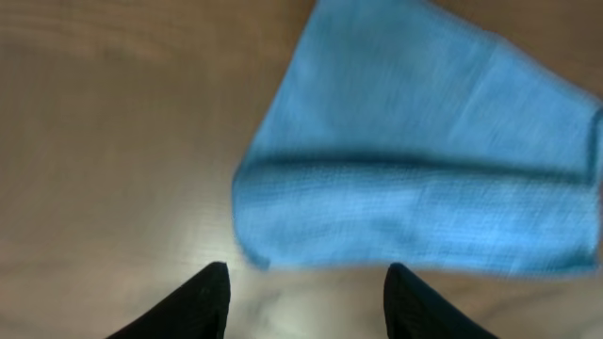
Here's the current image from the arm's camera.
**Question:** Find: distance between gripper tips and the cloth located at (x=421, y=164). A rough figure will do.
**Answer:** 8in

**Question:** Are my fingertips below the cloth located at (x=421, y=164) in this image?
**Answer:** yes

